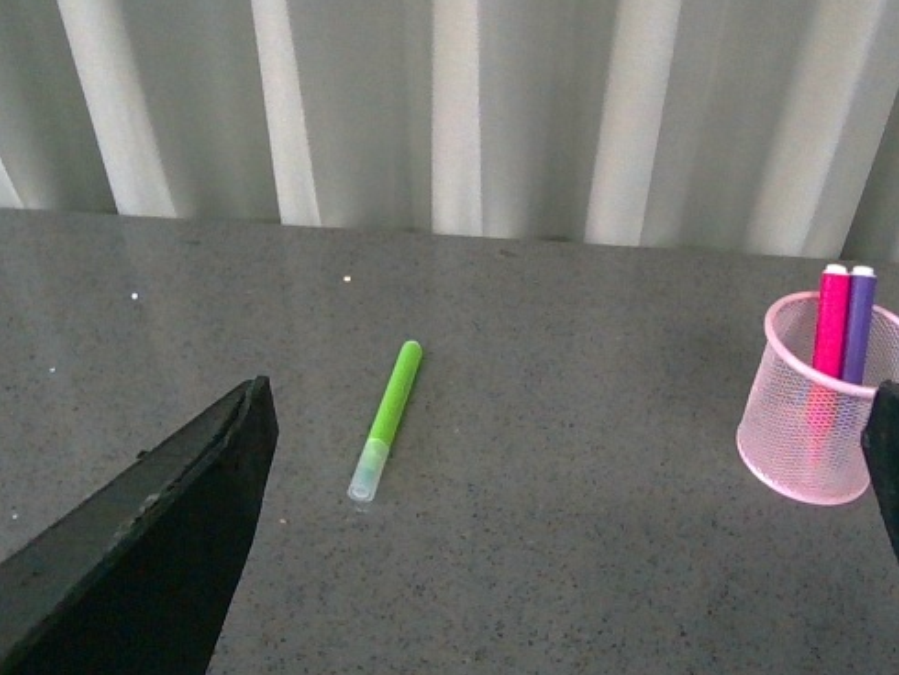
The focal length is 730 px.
**Question:** In the camera's picture, would you move the gripper up or down to point at the green marker seen at x=380, y=437?
**Answer:** down

**Question:** What is the forward (approach-axis) distance from the jaw tips to the green marker seen at x=380, y=437? Use inches. Leave out the unit.
**Answer:** 10.3

**Question:** For the next grasp on the green marker seen at x=380, y=437, shift left or shift right?
**Answer:** left

